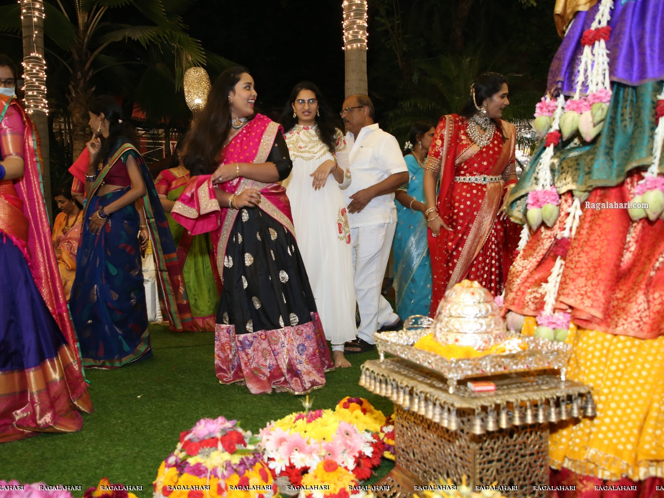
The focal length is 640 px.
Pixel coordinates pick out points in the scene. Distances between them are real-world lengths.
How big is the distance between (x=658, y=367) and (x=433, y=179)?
2771 mm

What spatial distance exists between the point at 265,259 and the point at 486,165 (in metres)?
1.71

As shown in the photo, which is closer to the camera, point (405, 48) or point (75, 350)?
point (75, 350)

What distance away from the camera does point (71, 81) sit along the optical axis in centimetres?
945

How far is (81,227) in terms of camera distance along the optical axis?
5404 mm

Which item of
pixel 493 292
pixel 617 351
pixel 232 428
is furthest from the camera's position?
pixel 493 292

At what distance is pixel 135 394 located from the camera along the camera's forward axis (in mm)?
3843

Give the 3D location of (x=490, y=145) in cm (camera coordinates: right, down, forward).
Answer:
(108, -70, 444)

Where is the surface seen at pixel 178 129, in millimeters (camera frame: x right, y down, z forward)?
(-3394, -2642, 14135)

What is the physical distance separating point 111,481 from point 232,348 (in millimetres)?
1462

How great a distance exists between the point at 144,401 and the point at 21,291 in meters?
1.01

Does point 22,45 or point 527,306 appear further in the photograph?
point 22,45

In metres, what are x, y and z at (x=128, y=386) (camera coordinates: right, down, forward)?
(-1.29, 0.87, 4.03)

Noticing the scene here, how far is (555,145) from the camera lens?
2.29 metres

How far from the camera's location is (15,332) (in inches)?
120

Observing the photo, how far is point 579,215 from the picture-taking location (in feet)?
7.15

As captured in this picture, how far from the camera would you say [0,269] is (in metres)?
3.03

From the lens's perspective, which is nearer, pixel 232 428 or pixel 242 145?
pixel 232 428

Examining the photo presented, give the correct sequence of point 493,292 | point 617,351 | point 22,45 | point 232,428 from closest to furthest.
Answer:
point 617,351
point 232,428
point 493,292
point 22,45

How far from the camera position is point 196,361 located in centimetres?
470

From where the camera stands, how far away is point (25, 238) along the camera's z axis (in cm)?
315

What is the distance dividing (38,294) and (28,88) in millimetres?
5124

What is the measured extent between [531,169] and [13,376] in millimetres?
2520
